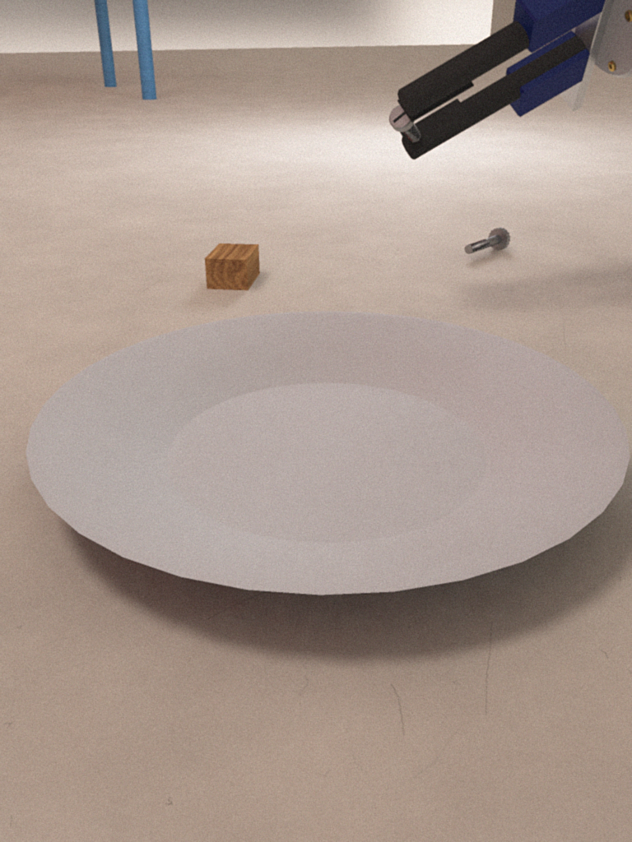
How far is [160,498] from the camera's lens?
0.752ft

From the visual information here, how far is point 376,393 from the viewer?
0.301 m

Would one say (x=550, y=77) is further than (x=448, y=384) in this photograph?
Yes

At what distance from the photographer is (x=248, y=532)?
219 mm

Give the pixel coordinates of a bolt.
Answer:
[494,241]

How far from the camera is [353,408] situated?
0.949ft

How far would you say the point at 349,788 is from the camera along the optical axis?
15.0cm

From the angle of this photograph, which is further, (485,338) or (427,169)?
(427,169)

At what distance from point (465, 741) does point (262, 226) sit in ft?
1.516

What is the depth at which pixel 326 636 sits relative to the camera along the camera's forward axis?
187mm

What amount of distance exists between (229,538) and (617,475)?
110 mm

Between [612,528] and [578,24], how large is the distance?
240 mm

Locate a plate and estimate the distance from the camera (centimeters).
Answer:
(327,452), 26.0 centimeters

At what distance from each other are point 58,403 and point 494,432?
14.9 centimetres

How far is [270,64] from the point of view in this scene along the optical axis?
2.760m

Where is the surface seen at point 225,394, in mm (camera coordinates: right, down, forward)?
(-35, -10, 298)

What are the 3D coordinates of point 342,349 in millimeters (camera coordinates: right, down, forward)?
(11, -30, 321)

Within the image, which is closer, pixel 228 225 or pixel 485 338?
pixel 485 338

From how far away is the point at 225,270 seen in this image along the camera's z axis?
0.427 m
